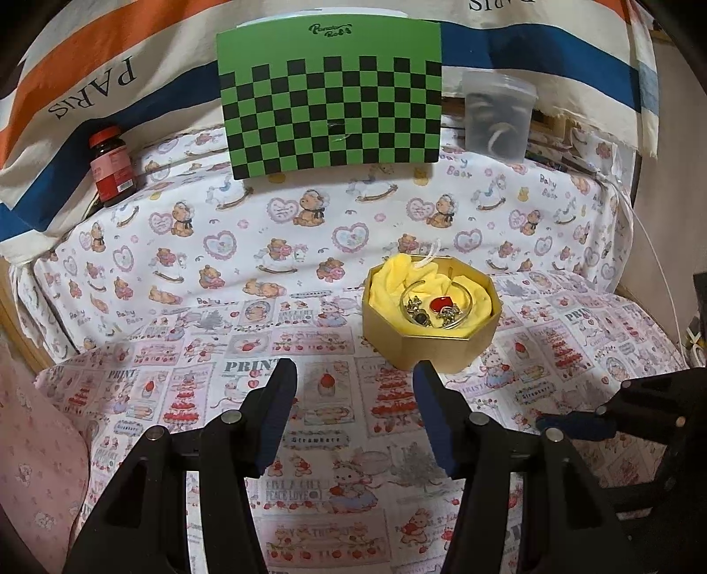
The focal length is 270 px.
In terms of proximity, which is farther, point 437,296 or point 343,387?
point 437,296

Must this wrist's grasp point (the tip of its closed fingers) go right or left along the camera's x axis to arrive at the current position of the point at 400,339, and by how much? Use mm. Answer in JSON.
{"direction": "right", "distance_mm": 35}

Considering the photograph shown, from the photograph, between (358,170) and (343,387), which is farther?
(358,170)

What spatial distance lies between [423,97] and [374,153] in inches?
2.52

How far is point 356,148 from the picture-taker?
192 mm

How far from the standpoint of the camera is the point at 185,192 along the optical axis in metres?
0.210

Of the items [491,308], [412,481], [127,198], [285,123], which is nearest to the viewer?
[412,481]

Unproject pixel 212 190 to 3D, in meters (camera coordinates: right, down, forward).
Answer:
(-0.129, -0.096, 0.213)

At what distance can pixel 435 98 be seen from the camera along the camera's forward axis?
6.64 inches

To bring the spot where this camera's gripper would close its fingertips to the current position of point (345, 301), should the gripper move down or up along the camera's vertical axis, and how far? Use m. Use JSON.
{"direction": "up", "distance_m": 0.028}

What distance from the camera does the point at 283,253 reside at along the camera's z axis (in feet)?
0.863

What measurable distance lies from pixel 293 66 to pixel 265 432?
219 mm

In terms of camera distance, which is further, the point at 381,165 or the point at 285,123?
the point at 381,165

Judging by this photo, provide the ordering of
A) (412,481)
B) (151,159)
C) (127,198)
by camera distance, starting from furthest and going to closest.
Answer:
(151,159)
(127,198)
(412,481)

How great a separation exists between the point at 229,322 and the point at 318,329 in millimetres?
98

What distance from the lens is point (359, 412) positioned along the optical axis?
0.179 m

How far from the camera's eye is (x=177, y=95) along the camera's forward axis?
21.6 centimetres

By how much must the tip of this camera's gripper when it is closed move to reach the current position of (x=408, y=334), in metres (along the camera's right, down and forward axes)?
(0.040, -0.007, 0.057)

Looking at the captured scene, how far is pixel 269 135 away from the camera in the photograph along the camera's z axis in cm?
17.4

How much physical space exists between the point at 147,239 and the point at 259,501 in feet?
0.868

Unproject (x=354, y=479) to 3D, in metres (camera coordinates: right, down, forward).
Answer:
(0.002, 0.113, 0.137)

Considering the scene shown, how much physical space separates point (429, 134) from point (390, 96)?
4.5cm

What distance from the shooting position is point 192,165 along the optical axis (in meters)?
0.278

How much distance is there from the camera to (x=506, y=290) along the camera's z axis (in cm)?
28.6

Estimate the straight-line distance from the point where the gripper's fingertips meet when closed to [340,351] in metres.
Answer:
0.097

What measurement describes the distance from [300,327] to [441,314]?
0.130 meters

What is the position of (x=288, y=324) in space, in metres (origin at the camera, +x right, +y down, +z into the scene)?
(-0.061, 0.029, 0.252)
